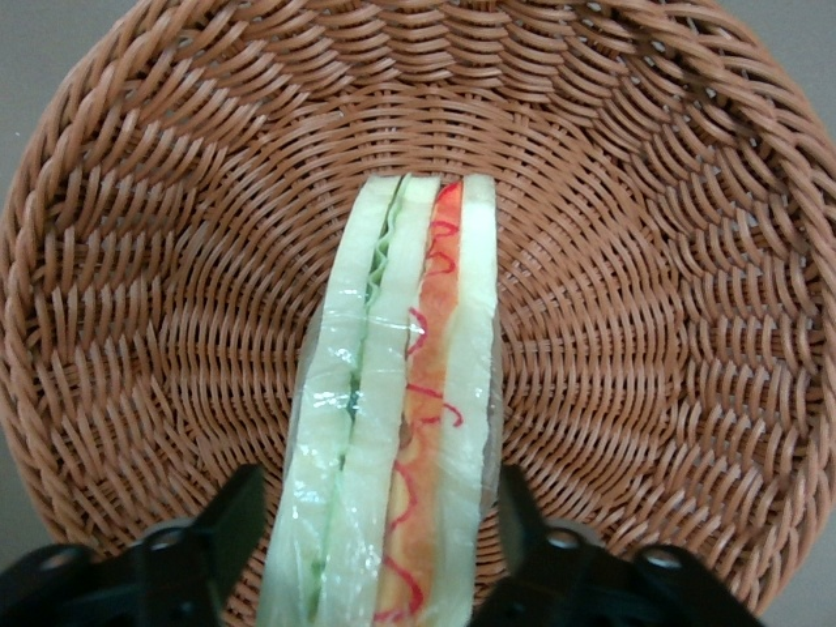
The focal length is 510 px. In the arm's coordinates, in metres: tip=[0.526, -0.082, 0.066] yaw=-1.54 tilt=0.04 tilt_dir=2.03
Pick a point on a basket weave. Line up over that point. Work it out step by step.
Basket weave: at (627, 261)
Spot straight below the gripper: (384, 482)
Error right in the image ≈ 0.094 m
Error up in the image ≈ 0.066 m
Image right, in the arm's axes = (cos(yaw), sin(yaw)) = (cos(-1.54), sin(-1.54)) = (0.031, -1.000)
Image up, in the arm's axes = (-sin(yaw), cos(yaw)) = (1.000, 0.031)
Move = error right · image right + error up · image up = 0.094 · (0.031, -1.000) + 0.066 · (1.000, 0.031) = (0.069, -0.092) m
New position = tip + move = (0.526, -0.082) + (0.069, -0.092) = (0.595, -0.174) m
Length of the move = √(0.069² + (-0.092)²) = 0.115 m
Lined up already (within 0.02 m)? 0.115 ≥ 0.02, so no
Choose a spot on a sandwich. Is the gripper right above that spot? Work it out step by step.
Sandwich: at (399, 379)
Spot straight below the gripper: (384, 482)
Error right in the image ≈ 0.006 m
Error up in the image ≈ 0.039 m
Image right, in the arm's axes = (cos(yaw), sin(yaw)) = (cos(-1.54), sin(-1.54)) = (0.031, -1.000)
Image up, in the arm's axes = (-sin(yaw), cos(yaw)) = (1.000, 0.031)
Move = error right · image right + error up · image up = 0.006 · (0.031, -1.000) + 0.039 · (1.000, 0.031) = (0.039, -0.005) m
New position = tip + move = (0.526, -0.082) + (0.039, -0.005) = (0.565, -0.087) m
Length of the move = √(0.039² + (-0.005)²) = 0.039 m
Lined up (within 0.02 m)? 0.039 ≥ 0.02, so no
